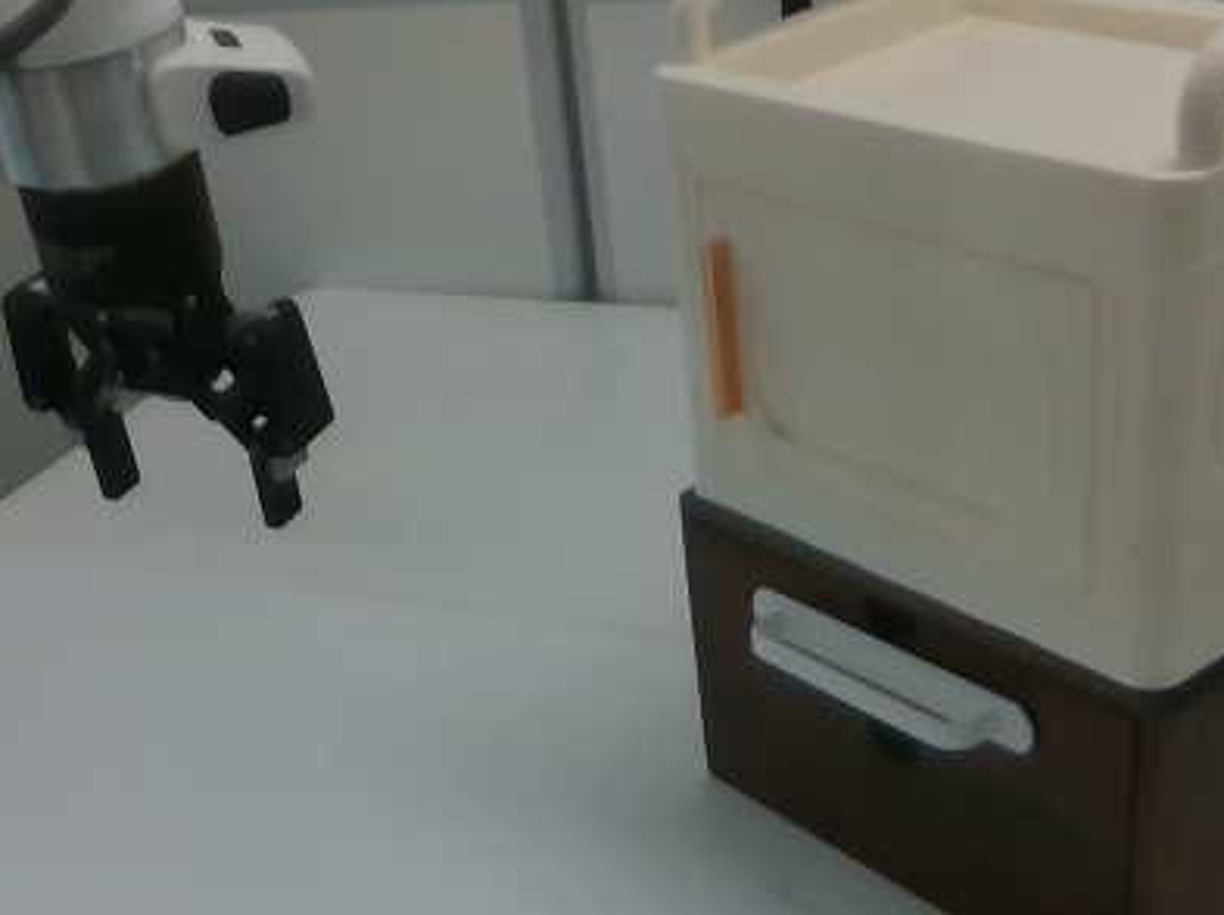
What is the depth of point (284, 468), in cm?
83.1
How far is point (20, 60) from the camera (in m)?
0.708
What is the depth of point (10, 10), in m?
0.652
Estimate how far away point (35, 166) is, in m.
0.736
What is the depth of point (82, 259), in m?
0.765
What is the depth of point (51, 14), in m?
0.676
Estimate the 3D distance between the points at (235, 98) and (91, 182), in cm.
6.6
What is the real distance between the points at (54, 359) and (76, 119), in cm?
15.6
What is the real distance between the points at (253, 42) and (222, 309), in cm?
10.9
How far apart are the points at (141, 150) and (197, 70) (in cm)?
3.8
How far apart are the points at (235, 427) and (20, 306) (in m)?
0.112
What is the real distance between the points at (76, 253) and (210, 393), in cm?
8.0
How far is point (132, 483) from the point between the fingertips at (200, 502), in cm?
4.3
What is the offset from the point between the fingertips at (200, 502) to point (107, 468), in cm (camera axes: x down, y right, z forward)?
-1.6, -4.4, 0.2
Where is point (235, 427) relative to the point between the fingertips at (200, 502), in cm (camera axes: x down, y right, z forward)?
-2.6, 2.5, -5.7
